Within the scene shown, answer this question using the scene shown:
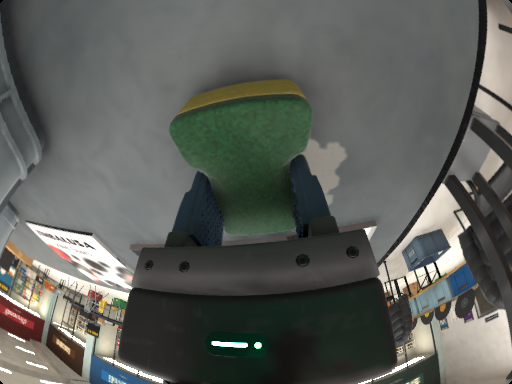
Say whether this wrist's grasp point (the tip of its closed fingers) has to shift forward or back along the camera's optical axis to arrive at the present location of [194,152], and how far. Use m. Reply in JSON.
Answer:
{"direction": "back", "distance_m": 0.042}

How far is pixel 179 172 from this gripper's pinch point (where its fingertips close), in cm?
5.8

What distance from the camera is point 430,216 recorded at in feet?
3.807

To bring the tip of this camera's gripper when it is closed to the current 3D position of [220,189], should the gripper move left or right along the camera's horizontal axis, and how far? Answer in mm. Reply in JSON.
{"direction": "left", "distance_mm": 19}

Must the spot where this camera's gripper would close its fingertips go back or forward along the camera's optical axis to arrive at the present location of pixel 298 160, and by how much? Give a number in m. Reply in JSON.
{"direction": "back", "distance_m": 0.023}

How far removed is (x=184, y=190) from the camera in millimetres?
151

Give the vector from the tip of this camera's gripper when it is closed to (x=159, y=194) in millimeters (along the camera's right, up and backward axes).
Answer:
(-83, -9, -23)

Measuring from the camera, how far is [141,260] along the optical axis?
0.069 metres

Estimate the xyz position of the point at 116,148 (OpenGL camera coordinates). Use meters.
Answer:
(-0.108, 0.034, -0.118)

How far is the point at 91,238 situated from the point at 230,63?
305mm

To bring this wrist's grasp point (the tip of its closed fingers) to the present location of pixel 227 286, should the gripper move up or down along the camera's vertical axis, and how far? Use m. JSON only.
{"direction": "down", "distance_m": 0.038}

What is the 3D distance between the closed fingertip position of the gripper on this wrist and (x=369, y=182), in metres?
0.101

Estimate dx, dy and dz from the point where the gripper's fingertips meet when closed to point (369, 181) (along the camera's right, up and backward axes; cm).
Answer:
(9.9, 0.2, -1.4)

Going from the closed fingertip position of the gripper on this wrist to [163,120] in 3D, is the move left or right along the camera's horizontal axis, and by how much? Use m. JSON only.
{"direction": "left", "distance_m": 0.058}

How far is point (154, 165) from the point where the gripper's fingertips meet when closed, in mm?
77

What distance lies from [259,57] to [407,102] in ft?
0.340

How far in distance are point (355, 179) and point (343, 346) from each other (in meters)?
0.133

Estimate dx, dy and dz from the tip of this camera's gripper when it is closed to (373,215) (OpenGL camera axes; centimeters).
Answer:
(12.9, -3.2, -4.9)

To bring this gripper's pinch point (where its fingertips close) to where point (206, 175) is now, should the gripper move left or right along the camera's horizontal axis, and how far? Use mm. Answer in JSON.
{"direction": "left", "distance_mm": 27}

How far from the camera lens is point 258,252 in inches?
2.56
